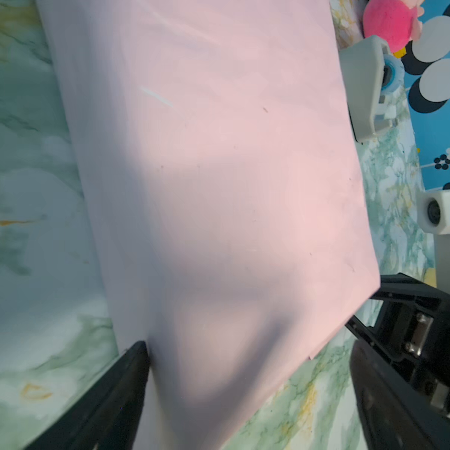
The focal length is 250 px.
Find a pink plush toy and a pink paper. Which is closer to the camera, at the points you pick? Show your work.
Pink plush toy: at (391, 21), depth: about 36.4 cm
Pink paper: at (201, 88), depth: about 9.8 cm
Depths: 9.8 < 36.4
Closer to the camera: pink paper
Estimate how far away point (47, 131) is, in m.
0.125
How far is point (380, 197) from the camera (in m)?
0.384
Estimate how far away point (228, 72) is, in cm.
10.8
